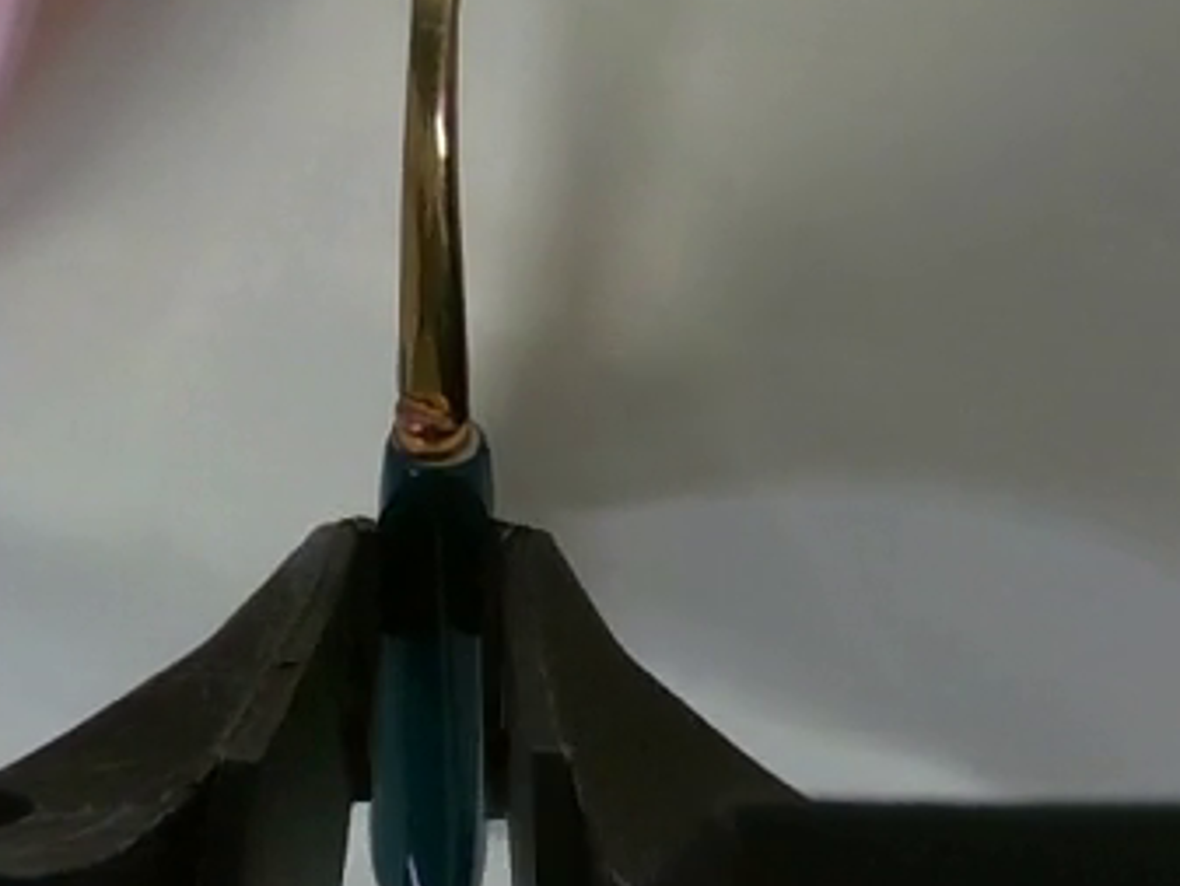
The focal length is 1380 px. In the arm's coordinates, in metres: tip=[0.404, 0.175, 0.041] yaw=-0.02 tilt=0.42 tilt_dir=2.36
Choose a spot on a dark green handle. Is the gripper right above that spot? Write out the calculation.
Dark green handle: at (432, 744)
Going straight down, the gripper lands at: (432, 558)
Gap right in the picture ≈ 0.002 m
Gap up in the picture ≈ -0.023 m
Picture right, in the arm's axes = (cos(yaw), sin(yaw)) = (cos(-0.02), sin(-0.02)) = (1.000, -0.020)
Picture up, in the arm's axes = (-sin(yaw), cos(yaw)) = (0.020, 1.000)
Move = gap right * picture right + gap up * picture up = 0.002 * (1.000, -0.020) + (-0.023) * (0.020, 1.000) = (0.002, -0.023) m
Goal = tip + move = (0.404, 0.175) + (0.002, -0.023) = (0.406, 0.152) m
Distance to move = sqrt(0.002^2 + (-0.023)^2) = 0.023 m
Lined up (within 0.02 m)? 0.023 >= 0.02, so no
